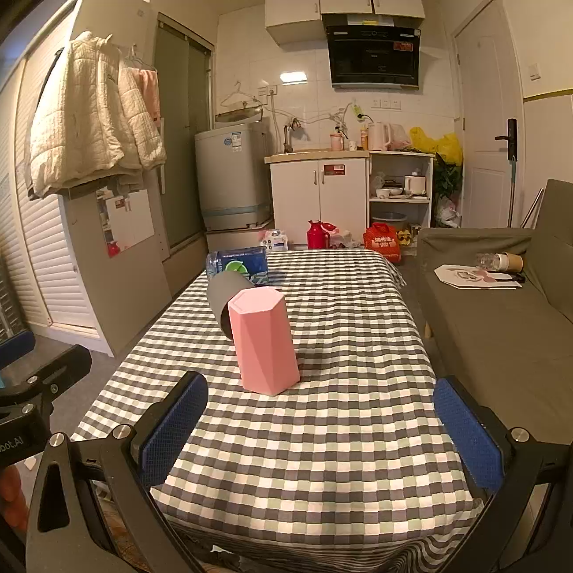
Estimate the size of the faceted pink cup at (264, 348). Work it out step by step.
True span ≈ 10.8 cm
Opposite edges: (252, 289), (274, 395)
Span in the image = √((274 − 252)² + (395 − 289)²) = 108 px
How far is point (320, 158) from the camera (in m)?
1.770
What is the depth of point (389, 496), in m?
0.157
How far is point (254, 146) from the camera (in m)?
1.759
